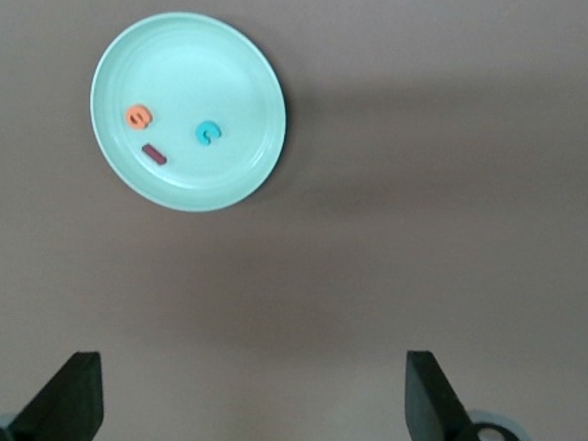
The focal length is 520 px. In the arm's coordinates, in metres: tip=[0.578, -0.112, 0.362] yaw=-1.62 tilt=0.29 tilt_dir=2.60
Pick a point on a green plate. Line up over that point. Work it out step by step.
Green plate: at (218, 63)
Going straight down, the gripper lands at: (329, 105)
Error right in the picture ≈ -0.108 m
Error up in the picture ≈ 0.042 m
Picture right, in the arm's axes = (cos(yaw), sin(yaw)) = (cos(-1.62), sin(-1.62)) = (-0.049, -0.999)
Picture up, in the arm's axes = (-sin(yaw), cos(yaw)) = (0.999, -0.049)
Move = error right × picture right + error up × picture up = -0.108 × (-0.049, -0.999) + 0.042 × (0.999, -0.049) = (0.047, 0.106) m
New position = tip + move = (0.578, -0.112) + (0.047, 0.106) = (0.625, -0.006) m
Distance to move = √(0.047² + 0.106²) = 0.116 m
Lined up before the move (within 0.02 m)? 0.116 ≥ 0.02, so no
